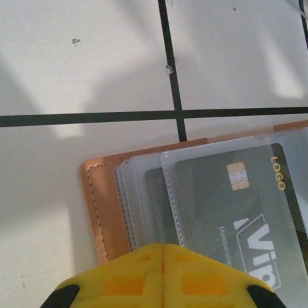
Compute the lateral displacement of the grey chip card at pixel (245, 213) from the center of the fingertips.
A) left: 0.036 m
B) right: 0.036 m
B) right: 0.036 m
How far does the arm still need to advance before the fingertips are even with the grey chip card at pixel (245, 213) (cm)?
2.1 cm
